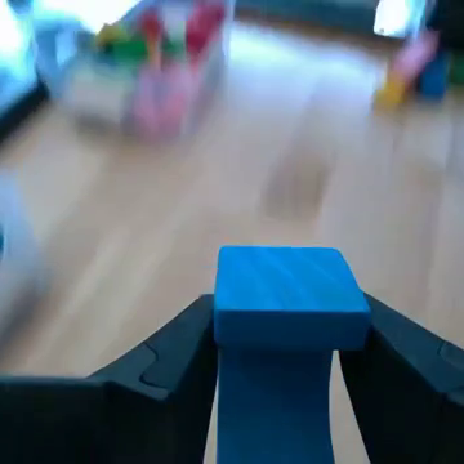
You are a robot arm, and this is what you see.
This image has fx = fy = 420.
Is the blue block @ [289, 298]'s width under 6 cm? yes
